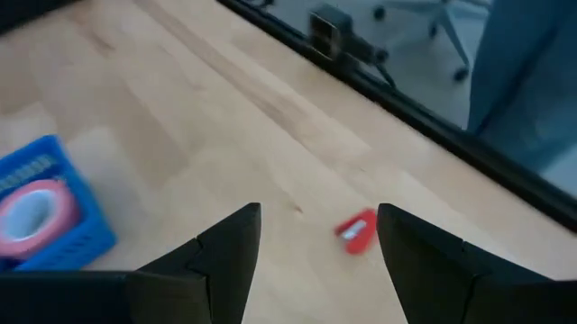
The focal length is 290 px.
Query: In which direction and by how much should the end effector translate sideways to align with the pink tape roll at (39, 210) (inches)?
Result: left by 8.6 in
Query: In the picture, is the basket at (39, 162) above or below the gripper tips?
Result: above
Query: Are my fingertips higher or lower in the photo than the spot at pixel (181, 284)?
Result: higher
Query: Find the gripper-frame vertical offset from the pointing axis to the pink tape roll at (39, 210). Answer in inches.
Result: down by 2.4 in
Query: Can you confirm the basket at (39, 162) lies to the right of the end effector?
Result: no
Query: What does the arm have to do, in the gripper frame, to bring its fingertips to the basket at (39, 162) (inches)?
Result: left by 9.5 in, down by 1.3 in and forward by 6.0 in
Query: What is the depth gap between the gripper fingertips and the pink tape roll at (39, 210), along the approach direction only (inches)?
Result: 4.5 in
